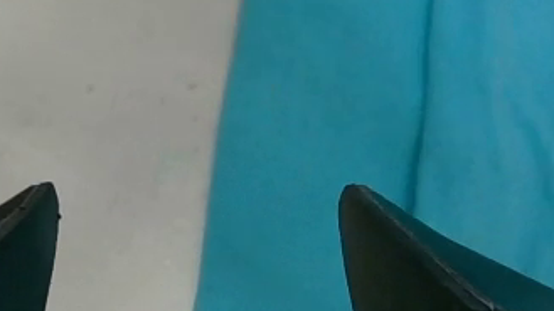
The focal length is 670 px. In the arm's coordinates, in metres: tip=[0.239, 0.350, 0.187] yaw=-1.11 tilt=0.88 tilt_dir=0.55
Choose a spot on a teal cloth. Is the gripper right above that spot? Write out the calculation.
Teal cloth: pixel (423, 59)
Going straight down, the gripper lands at: (239, 157)
Offset right in the image ≈ 0.084 m
Offset up in the image ≈ 0.046 m
Image right, in the arm's axes = (cos(yaw), sin(yaw)) = (cos(-1.11), sin(-1.11)) = (0.445, -0.896)
Image up, in the arm's axes = (-sin(yaw), cos(yaw)) = (0.896, 0.445)
Move = offset right × image right + offset up × image up = 0.084 × (0.445, -0.896) + 0.046 × (0.896, 0.445) = (0.079, -0.055) m
Goal = tip + move = (0.239, 0.350) + (0.079, -0.055) = (0.318, 0.295) m
Distance to move = √(0.079² + (-0.055)²) = 0.096 m
Lined up (within 0.02 m)? 0.096 ≥ 0.02, so no
